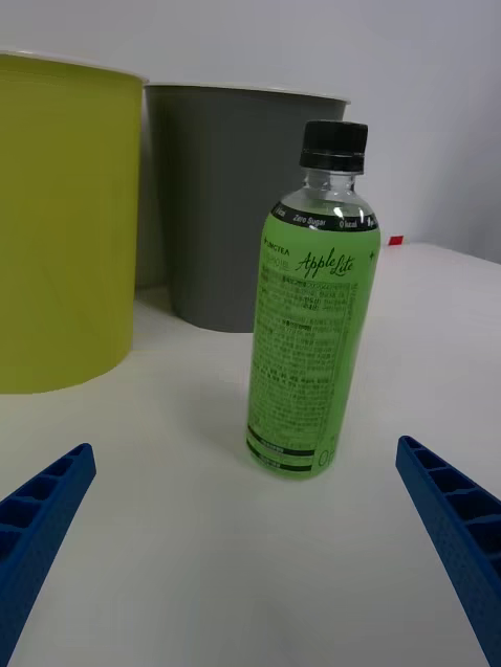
What depth does the camera see the gray bin at (229,202) at (cm)?
37.6 cm

What depth does the camera see the light green bin at (63,223) at (cm)?
27.6 cm

What depth does the camera see pixel (355,249) at (cm)?
19.7 cm

What depth does the camera see the small green PET bottle at (311,311) at (cm)?
20.9 cm

